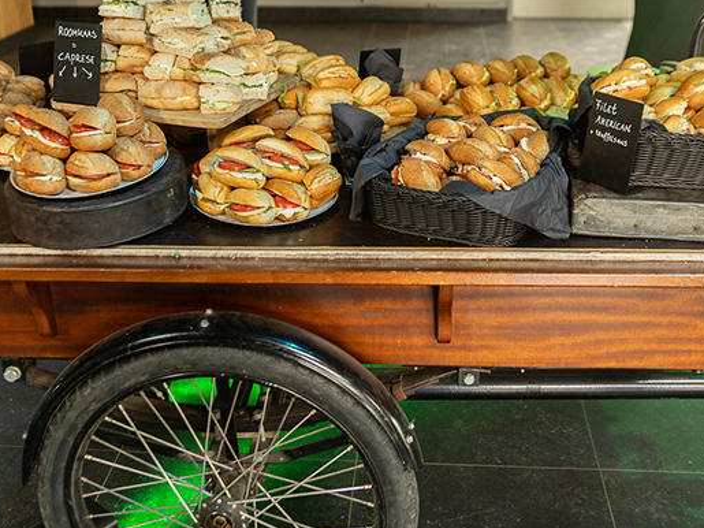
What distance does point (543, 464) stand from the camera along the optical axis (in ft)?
7.30

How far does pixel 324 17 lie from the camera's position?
8.10 m

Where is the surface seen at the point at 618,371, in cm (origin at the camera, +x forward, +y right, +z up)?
(177, 54, -21)

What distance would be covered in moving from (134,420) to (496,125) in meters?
1.07

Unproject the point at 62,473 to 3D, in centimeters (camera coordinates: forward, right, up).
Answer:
(159, -51, -37)

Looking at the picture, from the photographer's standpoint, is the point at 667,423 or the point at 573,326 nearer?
the point at 573,326

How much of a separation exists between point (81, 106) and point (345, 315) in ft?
2.13

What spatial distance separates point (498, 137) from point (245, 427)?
2.54 ft

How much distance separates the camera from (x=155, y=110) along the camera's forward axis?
6.16 feet

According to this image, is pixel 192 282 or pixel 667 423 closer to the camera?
pixel 192 282

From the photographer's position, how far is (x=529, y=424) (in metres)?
2.38

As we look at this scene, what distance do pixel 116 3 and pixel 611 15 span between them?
6888mm

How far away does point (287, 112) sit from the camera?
2.02m

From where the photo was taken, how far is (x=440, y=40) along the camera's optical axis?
7153 mm

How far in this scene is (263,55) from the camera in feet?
6.60

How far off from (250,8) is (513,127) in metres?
3.91

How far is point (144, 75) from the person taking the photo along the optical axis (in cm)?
194

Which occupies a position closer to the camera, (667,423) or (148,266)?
(148,266)

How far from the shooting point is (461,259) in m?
1.54

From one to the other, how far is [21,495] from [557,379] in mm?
1300

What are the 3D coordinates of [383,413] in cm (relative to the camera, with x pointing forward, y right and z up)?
(151, 5, -25)
